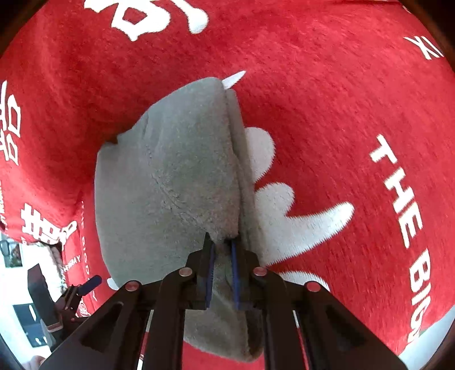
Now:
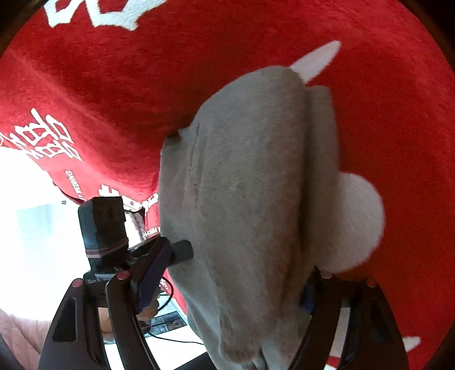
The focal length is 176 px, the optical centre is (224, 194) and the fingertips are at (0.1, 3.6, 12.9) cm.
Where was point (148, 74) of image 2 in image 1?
[122, 76]
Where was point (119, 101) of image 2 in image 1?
[91, 91]
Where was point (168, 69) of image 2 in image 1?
[138, 76]
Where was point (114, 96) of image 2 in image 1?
[90, 86]
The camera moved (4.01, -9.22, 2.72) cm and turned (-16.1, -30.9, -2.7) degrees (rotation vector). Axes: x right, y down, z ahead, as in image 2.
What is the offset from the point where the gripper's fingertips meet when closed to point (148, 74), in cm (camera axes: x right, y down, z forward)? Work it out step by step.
Same point in image 1: (122, 76)
Lens distortion: too large to triangulate
Depth ≈ 13.6 cm
Right of the camera ≈ -7.7 cm
Down from the camera ≈ -12.2 cm
Offset = (right, down, depth) - fingertips = (-7.7, -12.2, 13.6) - (0.1, 3.6, 12.9) = (-7.8, -15.8, 0.7) cm
Between the fingers? no
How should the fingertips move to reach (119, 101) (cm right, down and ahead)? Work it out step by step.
Same point in image 1: (91, 91)
Lens distortion: too large to triangulate
Depth ≈ 15.9 cm
Right of the camera ≈ -12.3 cm
Down from the camera ≈ -11.0 cm
Offset = (right, down, depth) - fingertips = (-12.3, -11.0, 15.9) - (0.1, 3.6, 12.9) = (-12.4, -14.6, 3.0) cm
Between the fingers? no
